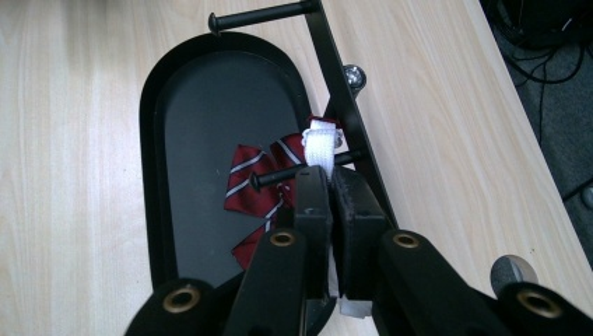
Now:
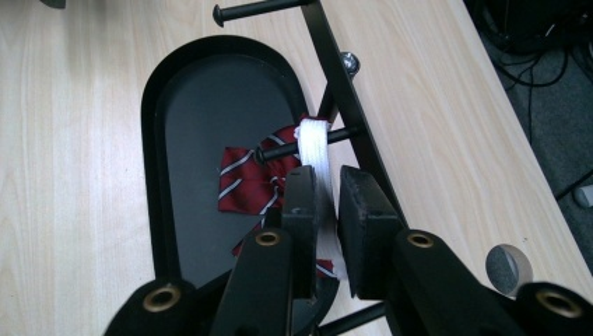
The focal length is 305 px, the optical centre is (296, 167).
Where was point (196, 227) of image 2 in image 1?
[194, 231]
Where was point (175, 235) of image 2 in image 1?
[173, 239]
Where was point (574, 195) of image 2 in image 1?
[582, 196]
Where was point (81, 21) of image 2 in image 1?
[80, 14]
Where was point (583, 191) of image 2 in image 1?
[592, 191]
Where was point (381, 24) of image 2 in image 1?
[390, 21]
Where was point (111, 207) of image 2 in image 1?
[108, 208]
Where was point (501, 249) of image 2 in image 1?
[507, 260]
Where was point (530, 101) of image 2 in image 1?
[542, 98]
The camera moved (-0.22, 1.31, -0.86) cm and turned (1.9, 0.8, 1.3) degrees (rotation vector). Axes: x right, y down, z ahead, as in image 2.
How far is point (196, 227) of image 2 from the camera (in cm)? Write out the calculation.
In image 1: (194, 231)
Lens distortion: small
Corrected for the turn = (194, 231) rotated by (-1.9, -0.8, -1.3) degrees = (190, 244)
Shift in y = 244 - 227 = 17 px
Pixels from centre = 244 - 167 = 77 px
Depth = (focal length * move down - pixels from centre * move ahead) / shift = (305 * 1.31 - 77 * (-0.86)) / 17 = (399.55 - (-66.22)) / 17 = 465.77 / 17 = 27.4 cm
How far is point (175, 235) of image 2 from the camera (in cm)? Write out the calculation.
In image 1: (173, 239)
Lens distortion: small
Corrected for the turn = (173, 239) rotated by (-1.9, -0.8, -1.3) degrees = (169, 253)
Shift in y = 253 - 235 = 18 px
Pixels from centre = 253 - 167 = 86 px
Depth = (focal length * move down - pixels from centre * move ahead) / shift = (305 * 1.31 - 86 * (-0.86)) / 18 = (399.55 - (-73.96)) / 18 = 473.51 / 18 = 26.3 cm
